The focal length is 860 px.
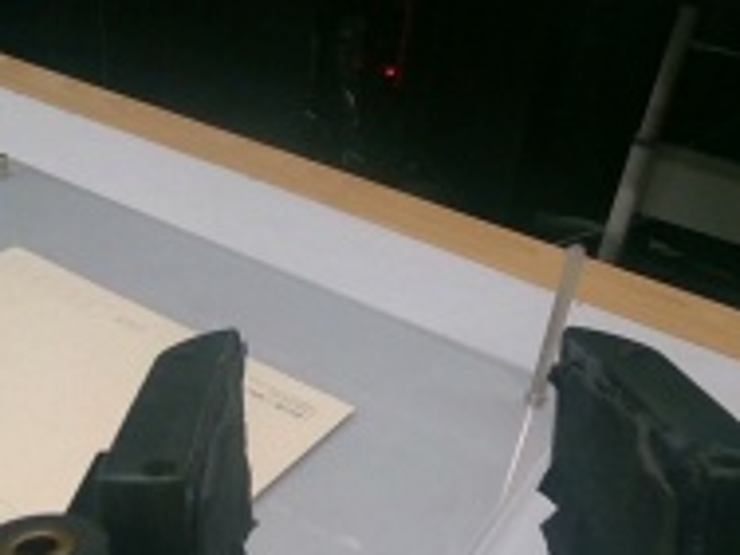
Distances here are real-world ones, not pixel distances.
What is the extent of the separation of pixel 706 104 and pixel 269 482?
1.775 m

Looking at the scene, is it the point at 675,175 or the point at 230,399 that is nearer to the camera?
the point at 230,399

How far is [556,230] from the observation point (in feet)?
6.709

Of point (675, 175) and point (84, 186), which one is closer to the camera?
point (84, 186)

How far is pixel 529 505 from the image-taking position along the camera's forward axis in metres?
0.287

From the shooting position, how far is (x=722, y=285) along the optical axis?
6.632 feet

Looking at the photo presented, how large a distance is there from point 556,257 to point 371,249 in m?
0.134

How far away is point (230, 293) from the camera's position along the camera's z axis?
38.0 centimetres

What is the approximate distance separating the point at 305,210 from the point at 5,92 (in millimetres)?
245

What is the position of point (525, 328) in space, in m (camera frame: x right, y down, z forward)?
(0.071, 0.024, 0.395)

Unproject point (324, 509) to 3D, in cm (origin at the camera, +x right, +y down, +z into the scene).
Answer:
(-1.5, 7.4, 26.8)

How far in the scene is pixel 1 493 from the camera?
249 mm

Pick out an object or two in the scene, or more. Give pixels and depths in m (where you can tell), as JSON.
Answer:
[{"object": "sheet", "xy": [25, 387], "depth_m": 0.296}, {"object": "thin upright pin", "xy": [556, 332]}]

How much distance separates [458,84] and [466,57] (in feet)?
0.200

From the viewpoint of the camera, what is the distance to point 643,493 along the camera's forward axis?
0.263 ft

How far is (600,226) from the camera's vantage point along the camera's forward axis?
80.16 inches

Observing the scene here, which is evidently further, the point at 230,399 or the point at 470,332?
the point at 470,332

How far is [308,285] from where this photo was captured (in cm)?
39.7
